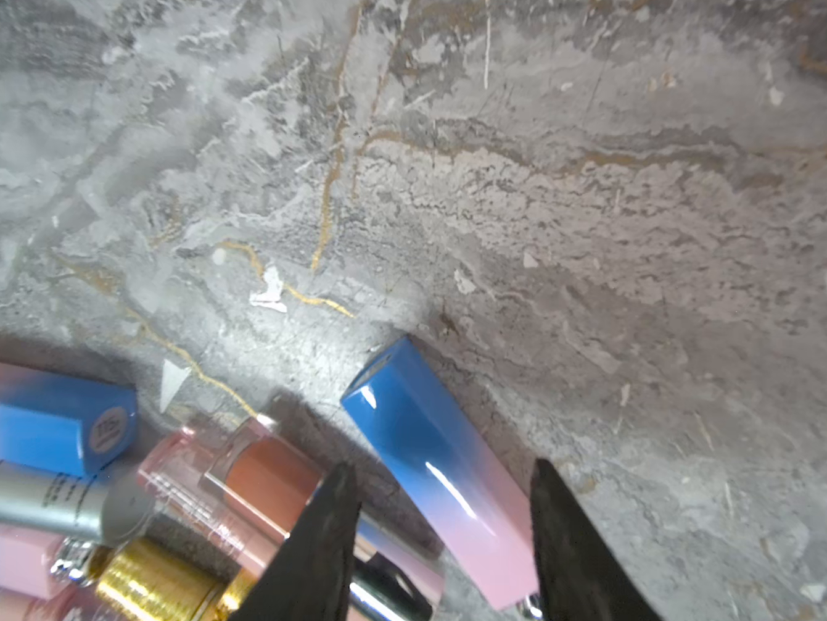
Along the tool axis, the blue-pink lipstick at pixel [423, 436] sits beyond the tool tip by 14 millimetres.
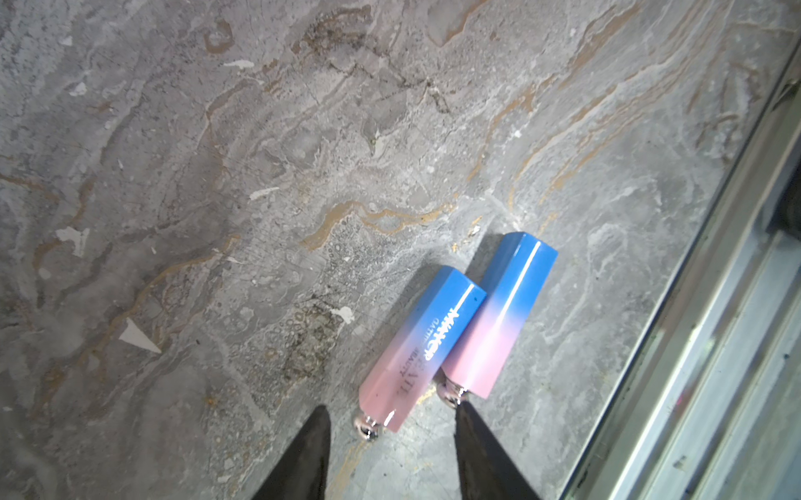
Along the tool axis, the lettered pink-to-blue faceted plastic lipstick at pixel [422, 346] sits beyond the tool tip by 27 millimetres.
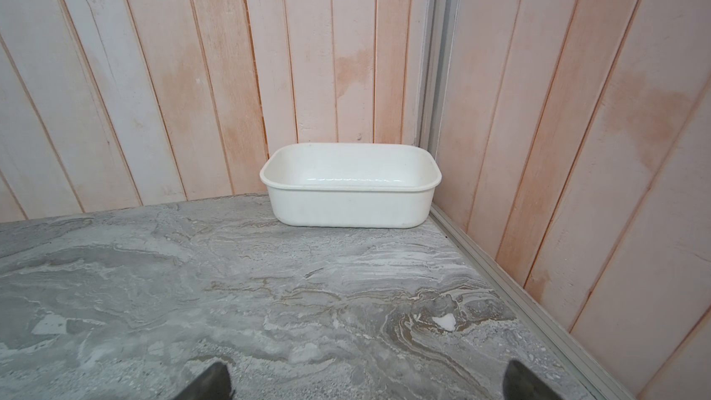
Along the tool axis, the storage box at pixel [352, 207] sits beyond the tool tip by 278 millimetres.
